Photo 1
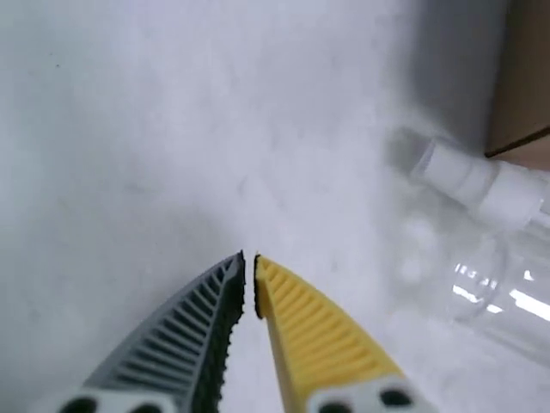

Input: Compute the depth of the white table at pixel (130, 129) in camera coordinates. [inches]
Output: 6.4 inches
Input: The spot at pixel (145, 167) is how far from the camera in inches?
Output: 6.4 inches
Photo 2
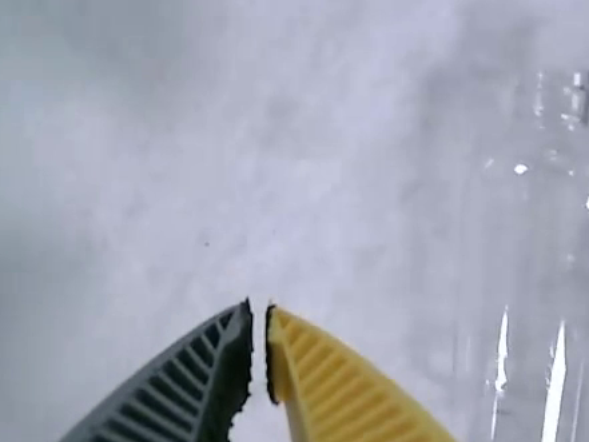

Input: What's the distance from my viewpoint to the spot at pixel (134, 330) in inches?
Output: 7.3 inches
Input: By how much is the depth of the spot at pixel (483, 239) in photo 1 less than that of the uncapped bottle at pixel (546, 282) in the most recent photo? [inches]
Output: 1.3 inches
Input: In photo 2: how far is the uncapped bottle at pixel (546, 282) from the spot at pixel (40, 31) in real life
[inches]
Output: 6.4 inches
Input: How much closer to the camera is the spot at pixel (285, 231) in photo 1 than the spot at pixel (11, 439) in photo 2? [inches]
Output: 1.6 inches
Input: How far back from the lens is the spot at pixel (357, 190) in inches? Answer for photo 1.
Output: 6.2 inches
